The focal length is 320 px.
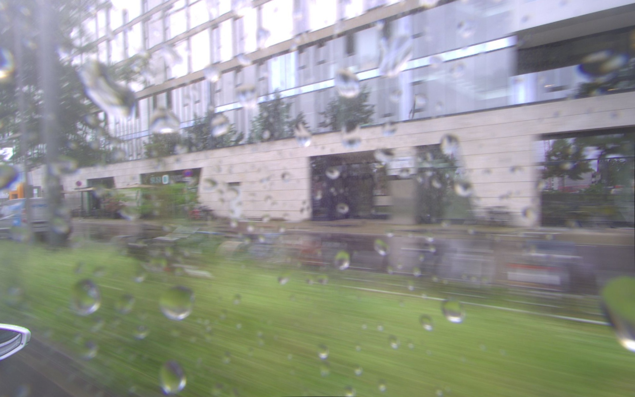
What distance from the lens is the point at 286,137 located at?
20764 mm

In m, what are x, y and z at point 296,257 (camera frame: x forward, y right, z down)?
(5.62, -0.37, 0.89)

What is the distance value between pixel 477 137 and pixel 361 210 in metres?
9.59

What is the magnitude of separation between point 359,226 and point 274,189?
22.6 ft

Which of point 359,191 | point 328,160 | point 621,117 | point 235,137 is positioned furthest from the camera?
point 235,137

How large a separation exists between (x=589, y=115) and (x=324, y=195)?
1432 centimetres

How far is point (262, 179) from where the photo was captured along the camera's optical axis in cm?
2092

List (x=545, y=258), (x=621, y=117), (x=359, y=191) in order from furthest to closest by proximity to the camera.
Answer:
(x=359, y=191) > (x=621, y=117) > (x=545, y=258)

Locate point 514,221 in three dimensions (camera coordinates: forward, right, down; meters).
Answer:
(13.54, 8.18, 0.67)

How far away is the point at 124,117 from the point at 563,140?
1536cm

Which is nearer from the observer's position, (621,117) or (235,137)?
(621,117)

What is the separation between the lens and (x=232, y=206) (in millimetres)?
22767

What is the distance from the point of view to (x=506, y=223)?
1366 cm

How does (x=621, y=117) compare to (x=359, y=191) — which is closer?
(x=621, y=117)

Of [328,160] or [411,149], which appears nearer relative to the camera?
[411,149]

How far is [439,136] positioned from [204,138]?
20063mm

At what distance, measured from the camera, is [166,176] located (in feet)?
14.8

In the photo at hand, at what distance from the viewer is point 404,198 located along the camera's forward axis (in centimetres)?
1525

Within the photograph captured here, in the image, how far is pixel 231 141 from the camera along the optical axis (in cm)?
2495

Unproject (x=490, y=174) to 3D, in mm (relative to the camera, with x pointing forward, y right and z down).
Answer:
(13954, 7408, -1229)

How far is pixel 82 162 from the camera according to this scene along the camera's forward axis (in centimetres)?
1178

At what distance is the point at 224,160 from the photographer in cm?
2271

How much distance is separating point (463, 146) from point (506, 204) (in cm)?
299
